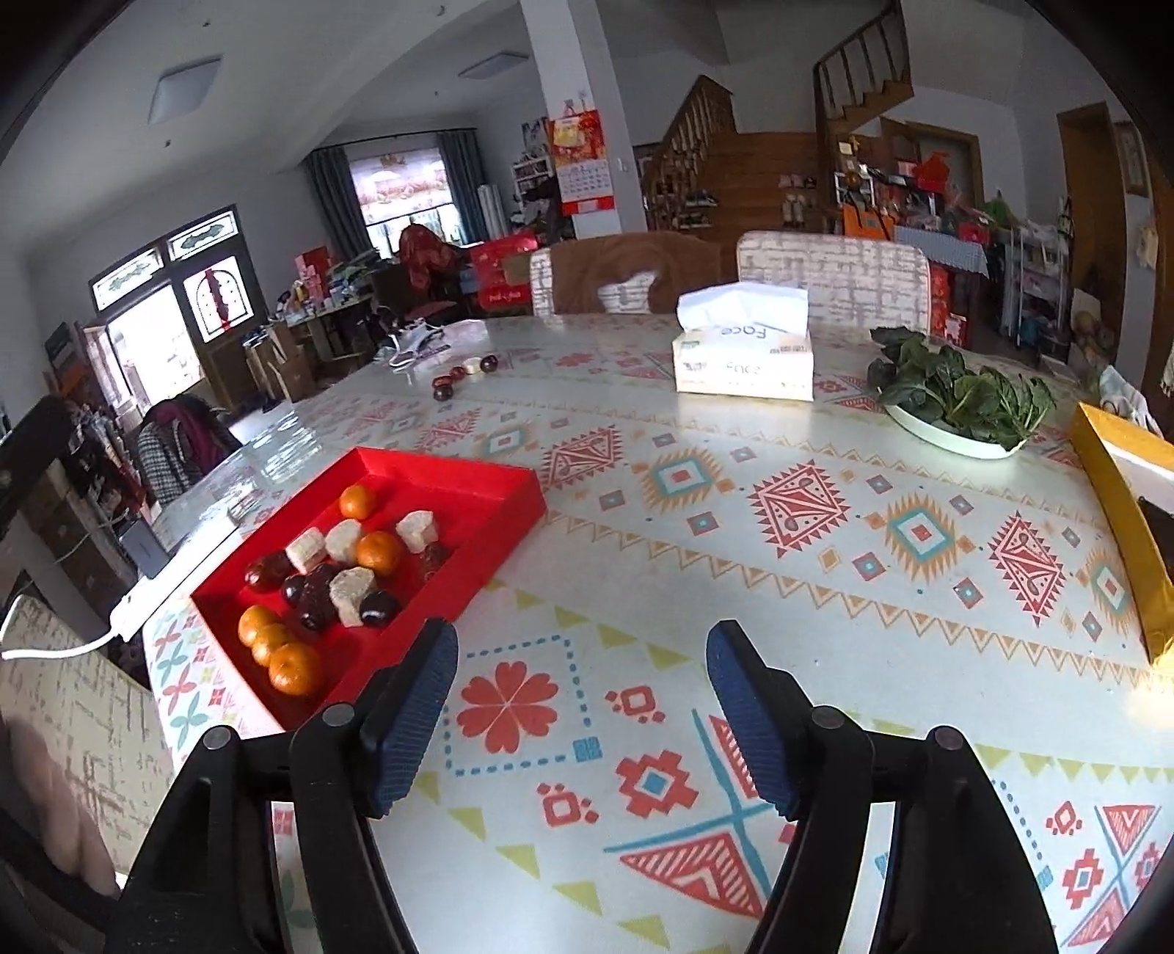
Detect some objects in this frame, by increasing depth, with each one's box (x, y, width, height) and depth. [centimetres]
small orange fruit: [268, 642, 55, 55]; 20.9 cm
small orange fruit: [251, 623, 43, 44]; 22.8 cm
small orange fruit: [238, 605, 42, 42]; 24.6 cm
white cut food piece: [329, 567, 46, 60]; 26.4 cm
small orange fruit: [355, 531, 47, 46]; 28.8 cm
white cut food piece: [325, 519, 38, 48]; 29.7 cm
white cut food piece: [396, 511, 42, 43]; 31.1 cm
white cut food piece: [285, 528, 42, 47]; 31.3 cm
red tray: [192, 448, 354, 281]; 34.1 cm
small orange fruit: [338, 484, 39, 37]; 35.5 cm
white tissue box: [673, 325, 141, 77]; 38.2 cm
patterned upholstered chair: [737, 231, 194, 104]; 66.7 cm
brown cloth: [550, 232, 173, 82]; 82.8 cm
patterned upholstered chair: [530, 248, 126, 69]; 91.8 cm
red wall calendar: [551, 109, 64, 105]; 202.3 cm

